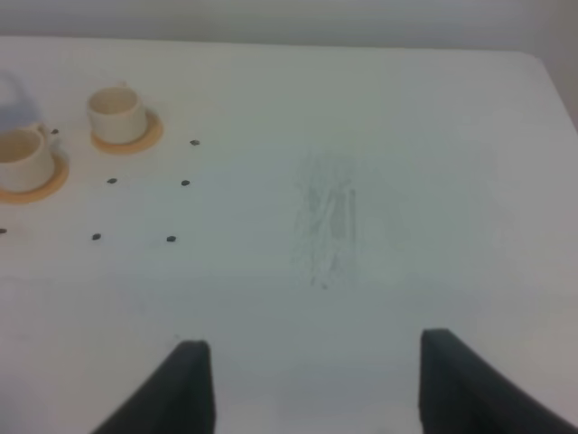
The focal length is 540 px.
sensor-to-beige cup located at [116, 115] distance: 526mm
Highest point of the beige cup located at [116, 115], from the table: 40mm
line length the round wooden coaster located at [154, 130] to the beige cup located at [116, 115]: 51mm
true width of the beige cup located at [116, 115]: 54mm
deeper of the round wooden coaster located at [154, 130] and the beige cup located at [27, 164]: the round wooden coaster
